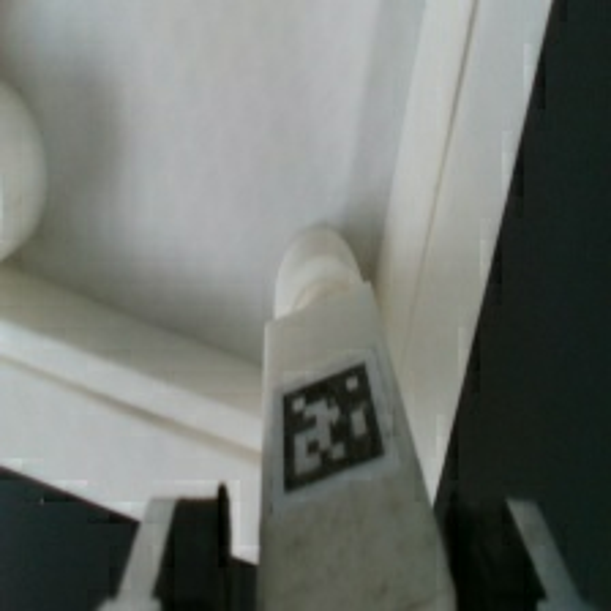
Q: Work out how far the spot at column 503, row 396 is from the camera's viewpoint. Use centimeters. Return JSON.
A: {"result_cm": 17.3}
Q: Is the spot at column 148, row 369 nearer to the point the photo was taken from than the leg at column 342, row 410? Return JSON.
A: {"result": false}
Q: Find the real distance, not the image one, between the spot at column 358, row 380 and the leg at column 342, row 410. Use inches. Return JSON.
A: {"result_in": 0.3}
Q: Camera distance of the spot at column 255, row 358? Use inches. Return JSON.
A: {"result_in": 6.4}
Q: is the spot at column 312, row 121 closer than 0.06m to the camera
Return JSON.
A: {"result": false}
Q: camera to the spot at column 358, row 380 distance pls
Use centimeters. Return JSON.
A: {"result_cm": 9.8}
